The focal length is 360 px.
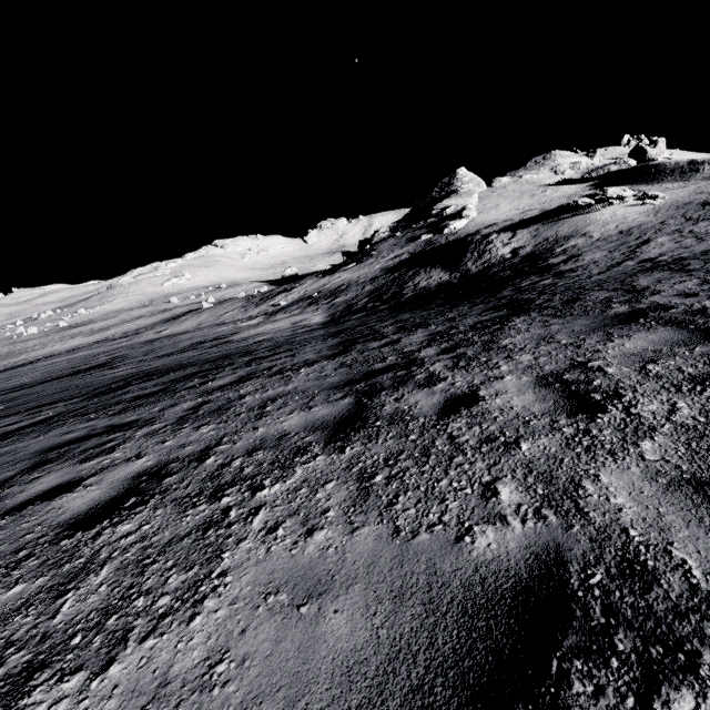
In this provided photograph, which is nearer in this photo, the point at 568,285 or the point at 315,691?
the point at 315,691

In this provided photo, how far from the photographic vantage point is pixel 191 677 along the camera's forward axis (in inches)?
58.1

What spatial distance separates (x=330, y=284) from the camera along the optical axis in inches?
1629

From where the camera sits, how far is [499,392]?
366cm

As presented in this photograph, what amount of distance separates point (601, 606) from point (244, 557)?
1781mm

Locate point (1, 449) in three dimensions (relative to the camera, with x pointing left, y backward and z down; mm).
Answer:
(5416, -5441, 1454)

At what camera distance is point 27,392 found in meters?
14.6

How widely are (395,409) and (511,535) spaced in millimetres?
2006

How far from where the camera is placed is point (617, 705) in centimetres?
112

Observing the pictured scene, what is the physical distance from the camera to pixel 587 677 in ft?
3.95

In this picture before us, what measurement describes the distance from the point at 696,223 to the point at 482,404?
67.4 ft

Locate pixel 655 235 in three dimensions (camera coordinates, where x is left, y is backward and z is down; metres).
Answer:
(-13.76, -16.28, -5.47)

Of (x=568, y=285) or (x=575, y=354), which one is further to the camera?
(x=568, y=285)

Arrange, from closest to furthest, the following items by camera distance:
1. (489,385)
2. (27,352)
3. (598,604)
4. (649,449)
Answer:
(598,604) < (649,449) < (489,385) < (27,352)

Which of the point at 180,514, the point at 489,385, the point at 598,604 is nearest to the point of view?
the point at 598,604

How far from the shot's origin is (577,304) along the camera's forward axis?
7.23m

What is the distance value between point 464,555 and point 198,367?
10.0 metres

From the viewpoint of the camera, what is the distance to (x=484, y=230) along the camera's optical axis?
34875 millimetres

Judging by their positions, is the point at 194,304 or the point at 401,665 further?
the point at 194,304

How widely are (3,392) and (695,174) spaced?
6605 centimetres

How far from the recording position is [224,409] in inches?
201

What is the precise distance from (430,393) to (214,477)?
238 centimetres

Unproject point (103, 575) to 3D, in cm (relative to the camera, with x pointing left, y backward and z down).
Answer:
(154, -218, 135)
